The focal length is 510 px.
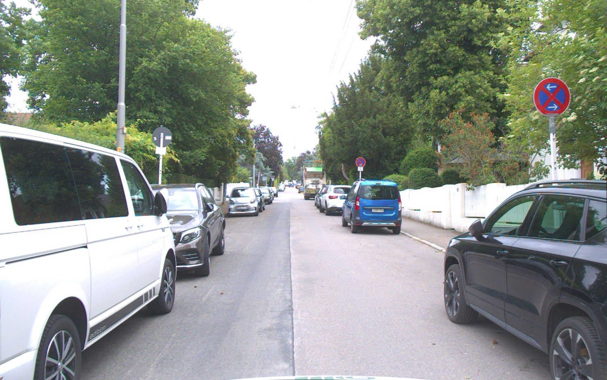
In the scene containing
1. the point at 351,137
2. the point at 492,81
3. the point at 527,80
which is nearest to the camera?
the point at 527,80

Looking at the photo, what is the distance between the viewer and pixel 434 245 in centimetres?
1414

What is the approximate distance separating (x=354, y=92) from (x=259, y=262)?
113ft

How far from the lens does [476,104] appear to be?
25.3m

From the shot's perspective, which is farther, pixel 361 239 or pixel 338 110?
pixel 338 110

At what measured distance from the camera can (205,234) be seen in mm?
8853

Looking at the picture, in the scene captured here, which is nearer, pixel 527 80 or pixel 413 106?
pixel 527 80

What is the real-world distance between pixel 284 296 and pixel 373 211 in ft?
34.2

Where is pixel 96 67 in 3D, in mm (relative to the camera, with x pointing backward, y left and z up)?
(-20158, 8384, 4492)

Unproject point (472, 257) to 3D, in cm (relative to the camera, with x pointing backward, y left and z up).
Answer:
(-558, -179, -74)

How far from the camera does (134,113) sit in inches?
837

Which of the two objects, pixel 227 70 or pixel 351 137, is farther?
pixel 351 137

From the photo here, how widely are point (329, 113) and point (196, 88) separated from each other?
2988cm

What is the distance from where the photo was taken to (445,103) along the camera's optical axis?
24.5 m

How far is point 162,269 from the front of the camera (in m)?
6.03

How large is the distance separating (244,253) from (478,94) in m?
16.3

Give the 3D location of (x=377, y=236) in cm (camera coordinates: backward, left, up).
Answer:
(-1694, -229, -155)

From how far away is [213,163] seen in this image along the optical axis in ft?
111

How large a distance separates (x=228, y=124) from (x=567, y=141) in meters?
20.2

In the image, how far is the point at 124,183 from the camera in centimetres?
506

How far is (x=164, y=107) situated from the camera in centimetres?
2130

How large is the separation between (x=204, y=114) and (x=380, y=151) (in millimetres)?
19684

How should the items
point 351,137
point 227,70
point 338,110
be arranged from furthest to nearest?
point 338,110 → point 351,137 → point 227,70
